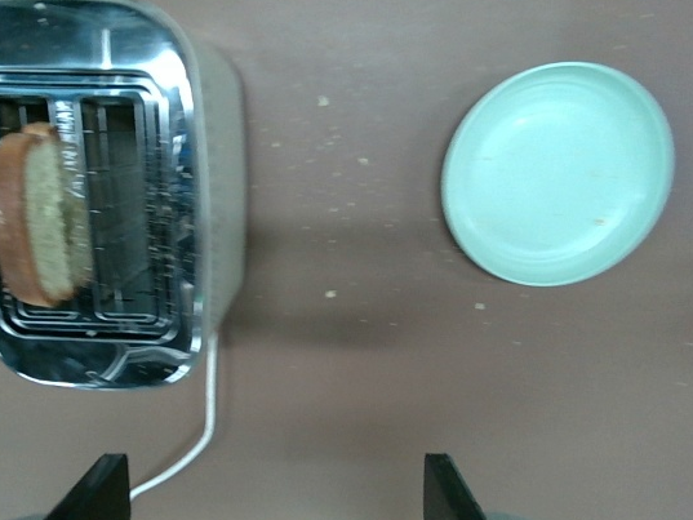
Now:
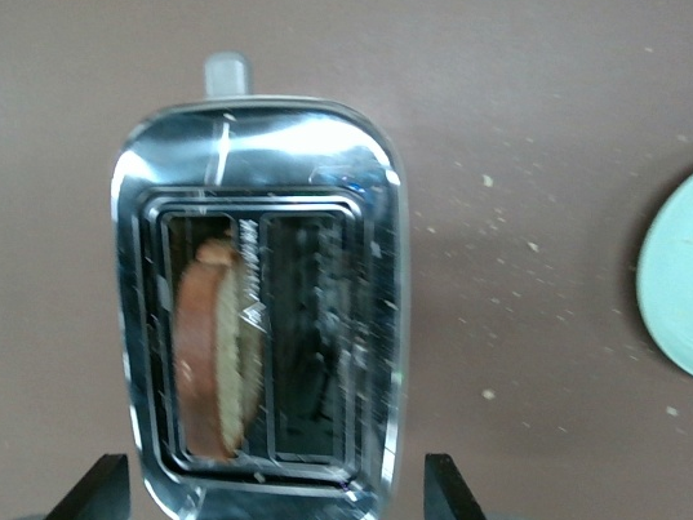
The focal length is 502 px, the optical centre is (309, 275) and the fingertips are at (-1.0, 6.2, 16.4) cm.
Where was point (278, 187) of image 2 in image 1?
[85, 71]
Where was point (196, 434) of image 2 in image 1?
[15, 276]
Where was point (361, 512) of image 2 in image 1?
[179, 361]
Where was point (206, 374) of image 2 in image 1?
[17, 221]
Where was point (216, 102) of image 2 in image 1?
out of view
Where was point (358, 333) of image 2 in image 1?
[163, 202]
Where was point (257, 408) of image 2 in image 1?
[84, 270]
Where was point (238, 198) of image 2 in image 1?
[53, 80]
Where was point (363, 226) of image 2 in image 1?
[159, 107]
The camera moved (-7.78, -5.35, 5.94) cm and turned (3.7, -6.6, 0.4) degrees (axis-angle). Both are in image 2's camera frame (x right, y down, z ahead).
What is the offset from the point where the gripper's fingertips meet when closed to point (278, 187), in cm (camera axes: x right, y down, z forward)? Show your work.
Same point in image 1: (85, 71)
Lens distortion: small
With the camera's turn undone = (85, 71) rotated by (-3.7, 6.6, -0.4) degrees = (154, 117)
Disparity in x = 154 - 278 = -124 px
Pixels from centre = 154 - 309 = -155 px
Depth = (focal length * move right - pixels from centre * move ahead) / disparity = (502 * (-7.78) - (-155) * 5.94) / (-124) = (-3905.56 - (-920.7)) / (-124) = -2984.86 / (-124) = 24.1 cm
Right of the camera = (x - centre x) * depth / focal length = (278 - 309) * 24.1 / 502 = -1.5 cm
Down from the camera = (y - centre y) * depth / focal length = (187 - 275) * 24.1 / 502 = -4.2 cm
From the fingertips = (right, down, depth) - fingertips = (-1.5, -4.2, 24.1) - (-1.0, 6.2, 16.4) = (-0.5, -10.4, 7.7) cm
Between the fingers? no
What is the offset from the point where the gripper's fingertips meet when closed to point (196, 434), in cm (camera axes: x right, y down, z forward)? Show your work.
Same point in image 1: (15, 276)
Lens distortion: small
With the camera's turn undone = (15, 276) rotated by (-3.7, 6.6, -0.4) degrees = (88, 309)
Disparity in y = 309 - 434 = -125 px
Pixels from centre = 309 - 275 = 34 px
Depth = (focal length * move down - pixels from centre * move ahead) / disparity = (502 * (-5.35) - 34 * 5.94) / (-125) = (-2685.7 - 201.96) / (-125) = -2887.66 / (-125) = 23.1 cm
Right of the camera = (x - centre x) * depth / focal length = (196 - 309) * 23.1 / 502 = -5.2 cm
Down from the camera = (y - centre y) * depth / focal length = (434 - 275) * 23.1 / 502 = 7.3 cm
From the fingertips = (right, down, depth) - fingertips = (-5.2, 7.3, 23.1) - (-1.0, 6.2, 16.4) = (-4.2, 1.1, 6.7) cm
Between the fingers? no
